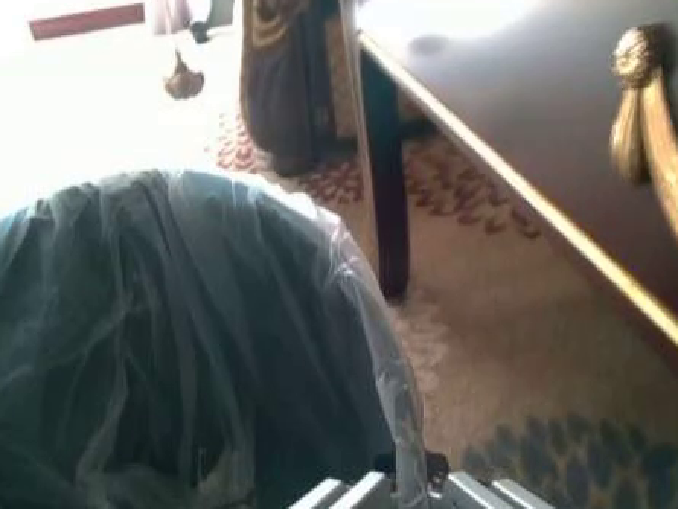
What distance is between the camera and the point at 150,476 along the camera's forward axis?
0.766 ft

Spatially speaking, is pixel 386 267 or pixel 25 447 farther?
pixel 386 267

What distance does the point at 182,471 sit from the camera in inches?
9.36

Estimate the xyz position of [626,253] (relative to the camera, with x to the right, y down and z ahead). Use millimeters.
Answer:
(124, 0, 204)

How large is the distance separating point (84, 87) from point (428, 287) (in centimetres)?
194.1

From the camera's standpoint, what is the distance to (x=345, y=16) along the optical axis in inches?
28.09

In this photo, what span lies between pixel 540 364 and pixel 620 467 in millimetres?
152

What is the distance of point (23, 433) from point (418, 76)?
1.172ft

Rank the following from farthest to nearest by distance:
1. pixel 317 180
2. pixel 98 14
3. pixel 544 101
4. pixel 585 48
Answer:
pixel 98 14 > pixel 317 180 > pixel 544 101 > pixel 585 48

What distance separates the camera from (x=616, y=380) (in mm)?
597

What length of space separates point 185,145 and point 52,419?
134.7 cm

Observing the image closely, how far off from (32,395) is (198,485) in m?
0.075

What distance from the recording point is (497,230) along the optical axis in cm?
90.8

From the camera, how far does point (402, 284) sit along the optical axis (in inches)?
30.74

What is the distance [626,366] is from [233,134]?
46.31 inches

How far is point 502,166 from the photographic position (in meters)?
0.314

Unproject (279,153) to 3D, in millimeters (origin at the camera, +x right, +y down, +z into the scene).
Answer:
(-137, -176, 1205)

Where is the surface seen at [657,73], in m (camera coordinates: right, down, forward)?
(0.115, -0.049, 0.174)

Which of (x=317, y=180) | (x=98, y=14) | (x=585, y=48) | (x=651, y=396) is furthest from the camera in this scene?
(x=98, y=14)

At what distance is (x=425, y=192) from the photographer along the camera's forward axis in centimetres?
106.3

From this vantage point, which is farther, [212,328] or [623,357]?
[623,357]

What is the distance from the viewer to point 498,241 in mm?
878

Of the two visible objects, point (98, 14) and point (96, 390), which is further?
point (98, 14)
